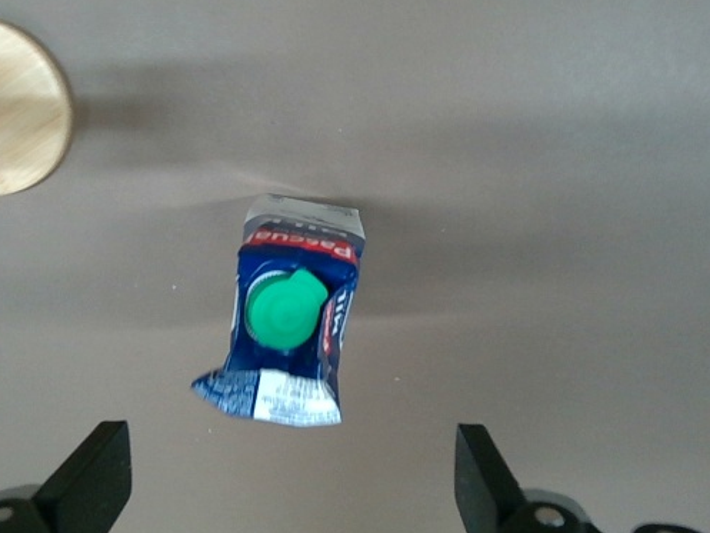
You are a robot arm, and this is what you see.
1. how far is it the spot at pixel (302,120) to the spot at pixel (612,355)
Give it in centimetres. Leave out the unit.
31.7
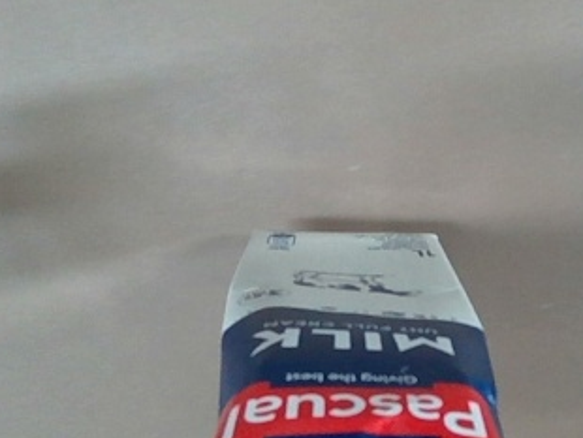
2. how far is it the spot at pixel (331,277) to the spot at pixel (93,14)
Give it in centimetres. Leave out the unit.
17.8
